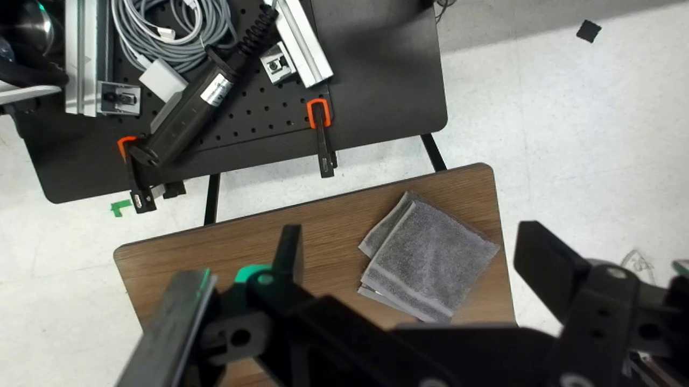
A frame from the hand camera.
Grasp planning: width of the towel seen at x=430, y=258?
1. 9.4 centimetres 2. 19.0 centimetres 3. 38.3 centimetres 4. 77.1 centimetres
2
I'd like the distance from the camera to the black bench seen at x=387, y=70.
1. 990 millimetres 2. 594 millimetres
2
